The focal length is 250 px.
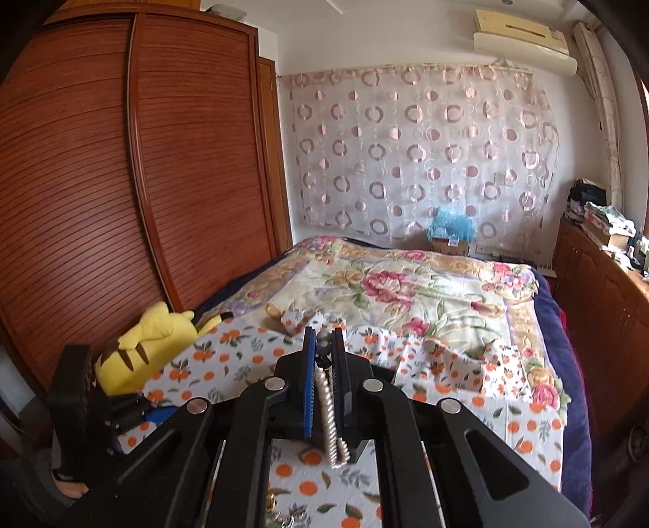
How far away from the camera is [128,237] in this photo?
70.0cm

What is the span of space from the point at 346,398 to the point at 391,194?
205.1cm

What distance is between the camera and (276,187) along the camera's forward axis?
2182 mm

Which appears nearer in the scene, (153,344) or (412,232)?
(153,344)

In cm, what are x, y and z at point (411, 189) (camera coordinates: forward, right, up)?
(183.7, 70.9, 67.3)

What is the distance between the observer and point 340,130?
184.2 cm

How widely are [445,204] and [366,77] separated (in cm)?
122.4

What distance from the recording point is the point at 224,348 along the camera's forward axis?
1.454 feet

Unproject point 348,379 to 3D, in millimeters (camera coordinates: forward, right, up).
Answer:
(82, 9, -37)

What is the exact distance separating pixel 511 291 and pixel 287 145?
2.121m

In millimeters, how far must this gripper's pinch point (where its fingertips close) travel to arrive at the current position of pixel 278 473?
241

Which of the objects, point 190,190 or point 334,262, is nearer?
point 190,190

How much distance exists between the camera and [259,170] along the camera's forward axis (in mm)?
1229

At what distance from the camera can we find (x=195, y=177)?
89.0cm

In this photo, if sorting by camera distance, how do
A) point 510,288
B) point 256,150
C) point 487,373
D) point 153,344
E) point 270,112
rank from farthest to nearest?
point 270,112 → point 256,150 → point 510,288 → point 153,344 → point 487,373

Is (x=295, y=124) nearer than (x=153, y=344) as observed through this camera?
No

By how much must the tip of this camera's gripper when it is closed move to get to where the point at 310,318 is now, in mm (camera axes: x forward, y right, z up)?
(652, -41, -104)

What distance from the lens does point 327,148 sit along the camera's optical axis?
1.969 meters

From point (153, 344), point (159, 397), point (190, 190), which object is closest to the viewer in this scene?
point (159, 397)

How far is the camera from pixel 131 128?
0.562 metres

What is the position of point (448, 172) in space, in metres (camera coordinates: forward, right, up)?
(1.645, 0.969, 0.781)

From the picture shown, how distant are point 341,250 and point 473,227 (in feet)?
3.689

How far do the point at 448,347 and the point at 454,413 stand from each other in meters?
0.787

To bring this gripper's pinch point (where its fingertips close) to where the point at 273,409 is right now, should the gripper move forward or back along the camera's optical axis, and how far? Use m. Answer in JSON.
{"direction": "back", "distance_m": 0.057}

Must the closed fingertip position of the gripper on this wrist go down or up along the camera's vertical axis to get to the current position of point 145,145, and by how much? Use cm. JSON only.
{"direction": "up", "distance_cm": 49.7}

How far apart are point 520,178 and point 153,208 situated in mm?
2233

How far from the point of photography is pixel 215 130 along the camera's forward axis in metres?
0.914
